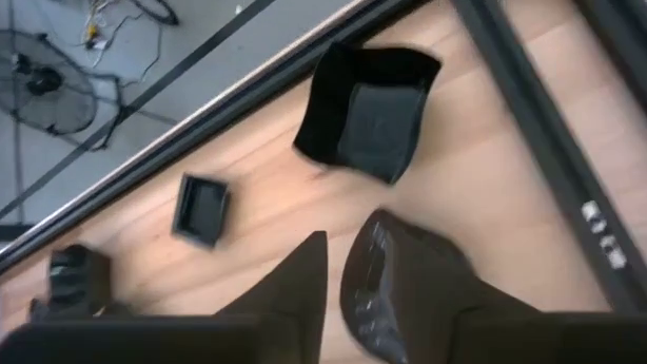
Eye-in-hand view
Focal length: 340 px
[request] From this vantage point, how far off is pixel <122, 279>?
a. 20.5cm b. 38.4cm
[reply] b.
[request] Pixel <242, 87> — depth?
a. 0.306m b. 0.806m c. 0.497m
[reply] a.
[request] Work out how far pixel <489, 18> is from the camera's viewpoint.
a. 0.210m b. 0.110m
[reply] a.
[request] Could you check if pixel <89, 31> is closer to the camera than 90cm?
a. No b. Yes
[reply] a.
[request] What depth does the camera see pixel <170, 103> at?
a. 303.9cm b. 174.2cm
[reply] b.
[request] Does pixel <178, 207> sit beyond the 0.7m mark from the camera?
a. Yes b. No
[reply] b.
